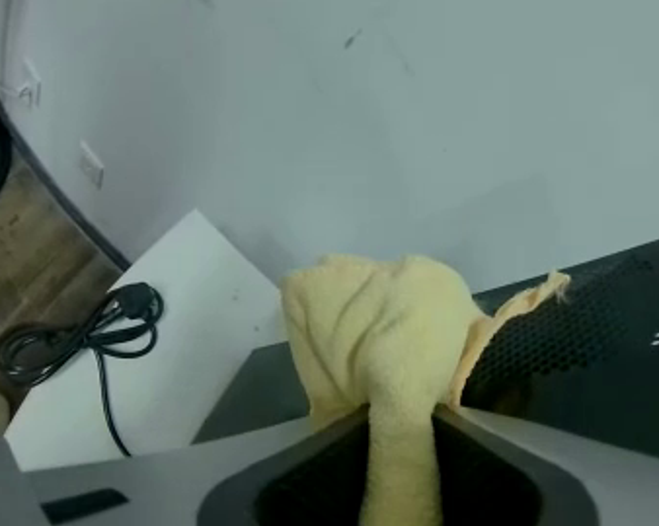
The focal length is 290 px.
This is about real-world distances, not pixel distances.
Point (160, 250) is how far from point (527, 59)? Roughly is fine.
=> 46 centimeters
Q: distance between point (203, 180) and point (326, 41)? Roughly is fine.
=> 32 centimeters
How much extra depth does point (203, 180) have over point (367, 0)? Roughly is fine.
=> 27 centimeters
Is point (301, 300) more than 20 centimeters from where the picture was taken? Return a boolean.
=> false
